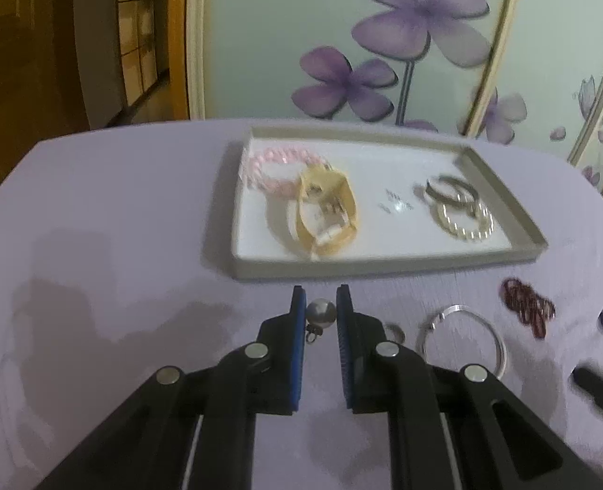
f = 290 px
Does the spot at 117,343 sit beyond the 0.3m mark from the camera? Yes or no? No
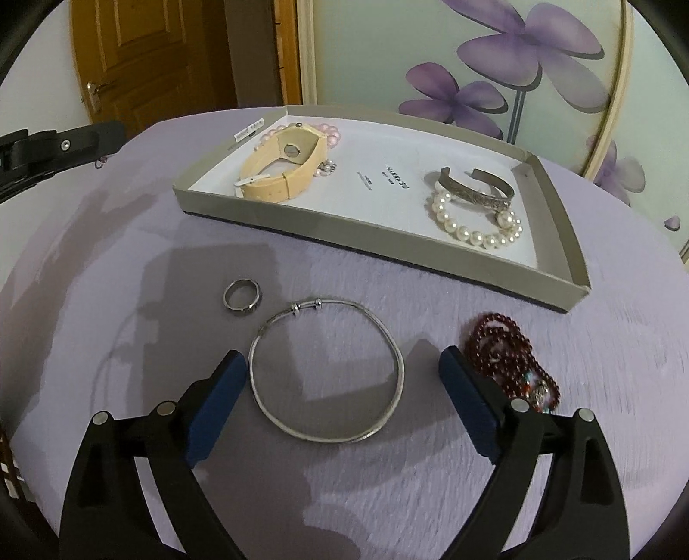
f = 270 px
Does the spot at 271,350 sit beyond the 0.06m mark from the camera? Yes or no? Yes
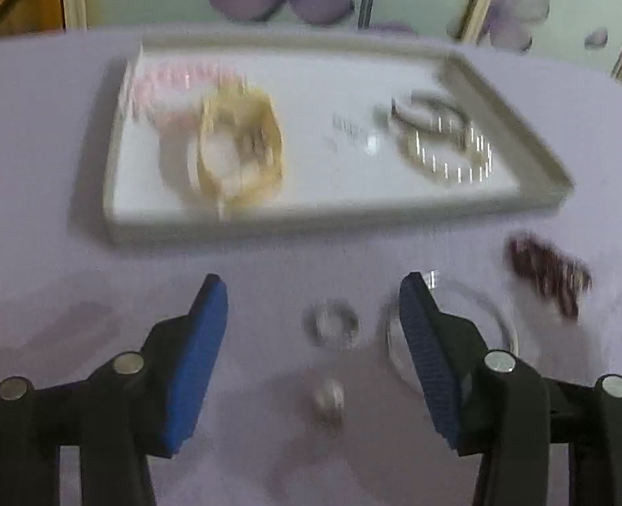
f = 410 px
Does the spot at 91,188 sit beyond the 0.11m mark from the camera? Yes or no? Yes
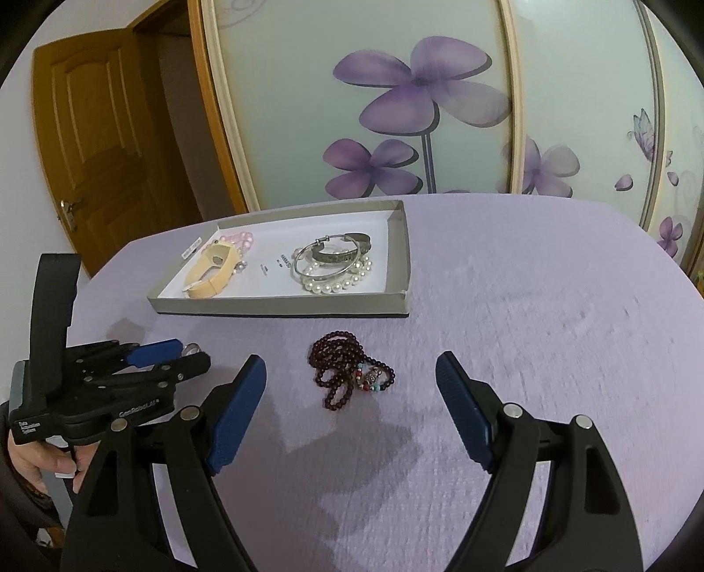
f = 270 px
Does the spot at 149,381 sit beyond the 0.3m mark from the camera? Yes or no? No
